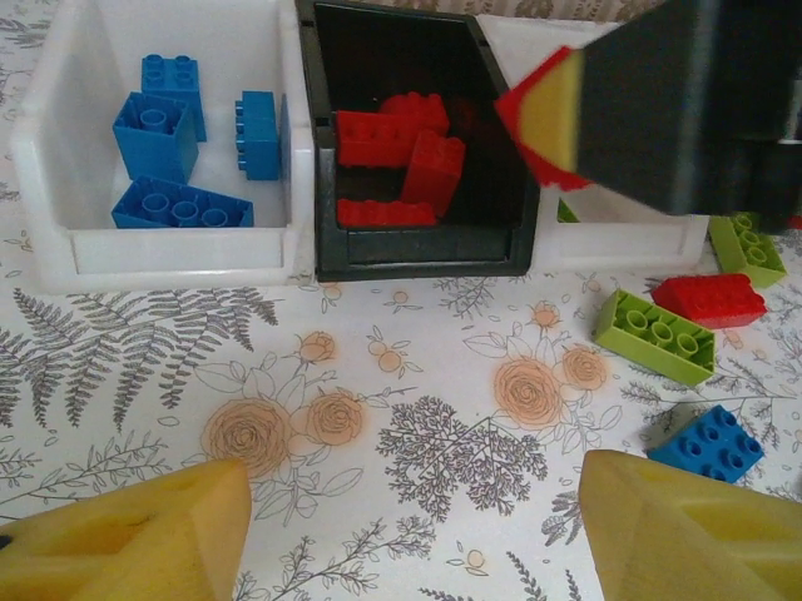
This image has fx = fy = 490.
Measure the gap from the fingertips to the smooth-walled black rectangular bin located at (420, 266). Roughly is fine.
18 cm
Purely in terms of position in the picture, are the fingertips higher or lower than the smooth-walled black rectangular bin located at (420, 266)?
lower
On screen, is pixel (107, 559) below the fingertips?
yes
